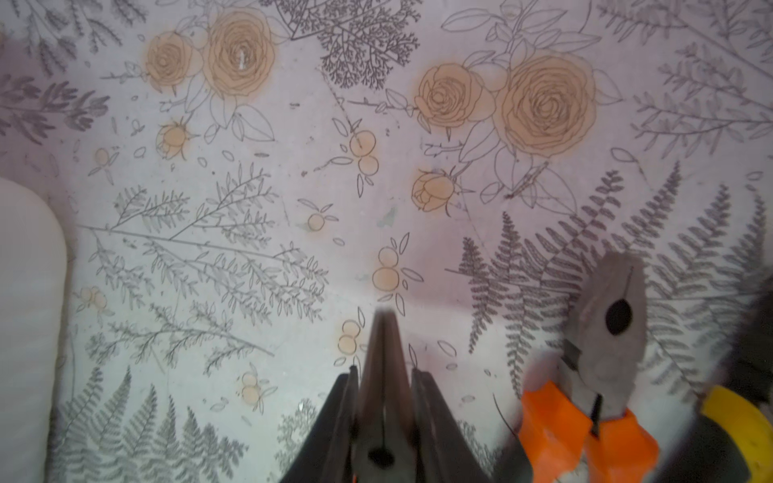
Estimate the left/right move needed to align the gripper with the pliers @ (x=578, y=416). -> right: 2.9 in
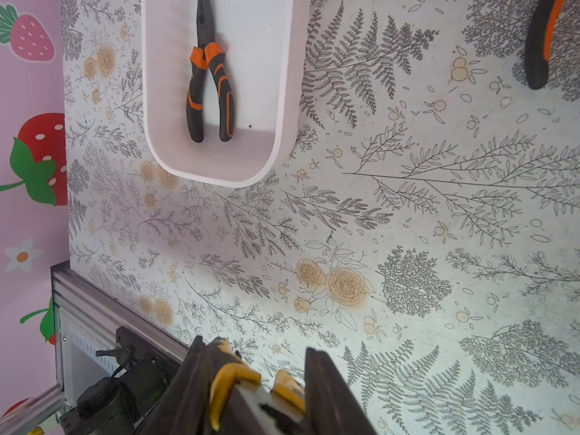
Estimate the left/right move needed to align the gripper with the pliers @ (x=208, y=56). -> left: 2.0 in
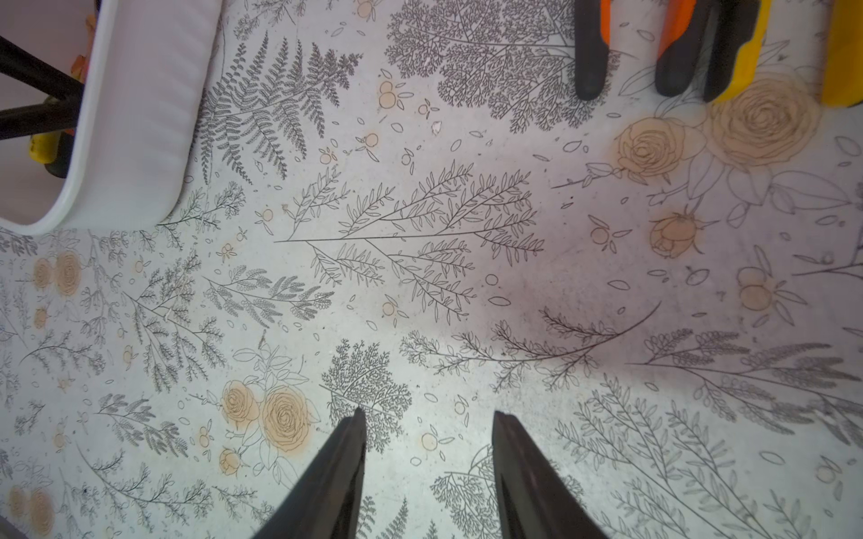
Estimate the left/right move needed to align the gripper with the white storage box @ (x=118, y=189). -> left: 7.4 in
